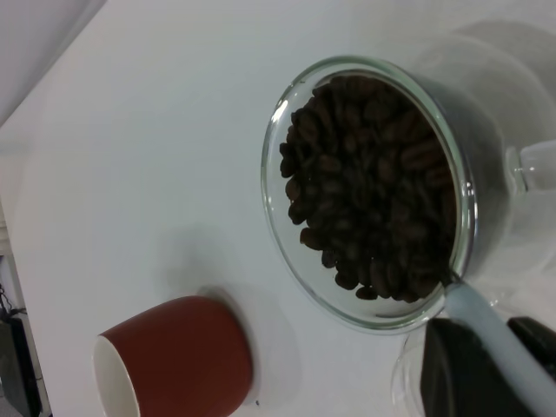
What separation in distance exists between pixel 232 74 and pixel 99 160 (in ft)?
0.798

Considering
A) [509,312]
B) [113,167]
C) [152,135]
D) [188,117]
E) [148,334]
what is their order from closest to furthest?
[509,312] → [148,334] → [188,117] → [152,135] → [113,167]

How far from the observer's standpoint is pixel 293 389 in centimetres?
35.0

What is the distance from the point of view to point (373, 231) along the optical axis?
6.97 inches

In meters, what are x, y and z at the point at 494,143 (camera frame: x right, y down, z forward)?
(0.085, -0.027, 0.205)

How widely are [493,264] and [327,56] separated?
12.9 centimetres

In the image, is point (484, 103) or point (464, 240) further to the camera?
point (484, 103)

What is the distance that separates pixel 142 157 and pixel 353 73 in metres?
0.312

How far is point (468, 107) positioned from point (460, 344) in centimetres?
13.0

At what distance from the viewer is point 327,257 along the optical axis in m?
0.192

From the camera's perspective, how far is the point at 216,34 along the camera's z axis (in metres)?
0.336

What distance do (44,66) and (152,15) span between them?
0.249 m

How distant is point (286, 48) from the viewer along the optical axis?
29.0 cm

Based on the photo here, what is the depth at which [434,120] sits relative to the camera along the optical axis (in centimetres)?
15.1

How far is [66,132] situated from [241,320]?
33.0 centimetres

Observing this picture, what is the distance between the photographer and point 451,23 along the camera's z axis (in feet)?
0.699

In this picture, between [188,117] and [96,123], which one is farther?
[96,123]

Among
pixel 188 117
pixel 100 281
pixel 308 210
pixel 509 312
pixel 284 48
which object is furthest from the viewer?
pixel 100 281

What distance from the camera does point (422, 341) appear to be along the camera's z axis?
10.20 inches

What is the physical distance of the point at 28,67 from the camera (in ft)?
1.927

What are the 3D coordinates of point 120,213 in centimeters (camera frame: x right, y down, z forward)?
(-14.7, 0.0, 51.1)

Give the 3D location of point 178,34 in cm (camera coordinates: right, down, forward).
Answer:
(-6.6, -12.5, 37.0)

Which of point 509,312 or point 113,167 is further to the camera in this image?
point 113,167
